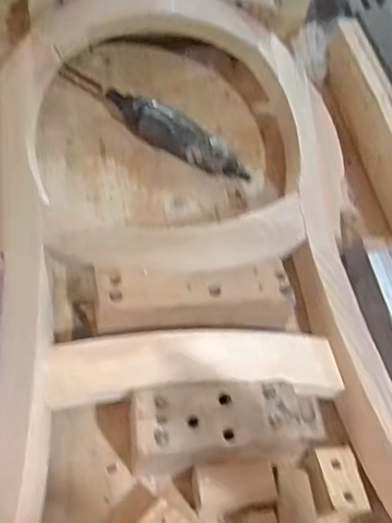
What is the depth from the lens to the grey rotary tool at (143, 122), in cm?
78.2
